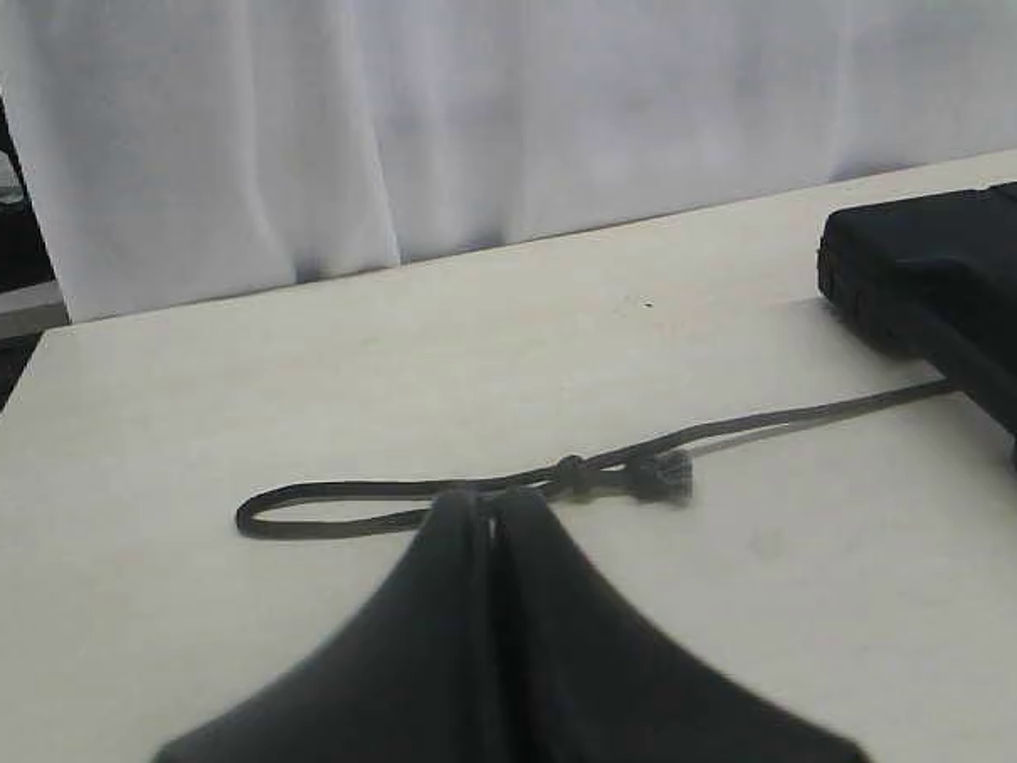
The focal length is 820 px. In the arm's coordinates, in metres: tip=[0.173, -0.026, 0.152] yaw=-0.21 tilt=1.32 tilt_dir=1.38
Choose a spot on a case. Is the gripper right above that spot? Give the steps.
Case: at (948, 278)
Spot straight below the gripper: below the image
Error right in the image ≈ 0.228 m
Error up in the image ≈ 0.302 m
Image right, in the arm's axes = (cos(yaw), sin(yaw)) = (cos(-0.21), sin(-0.21)) = (0.978, -0.208)
Image up, in the arm's axes = (-sin(yaw), cos(yaw)) = (0.208, 0.978)
Move = error right × image right + error up × image up = 0.228 × (0.978, -0.208) + 0.302 × (0.208, 0.978) = (0.286, 0.248) m
Target = tip + move = (0.173, -0.026) + (0.286, 0.248) = (0.459, 0.222) m
Distance to move = √(0.286² + 0.248²) = 0.379 m
Lined up (within 0.02 m)? 0.379 ≥ 0.02, so no
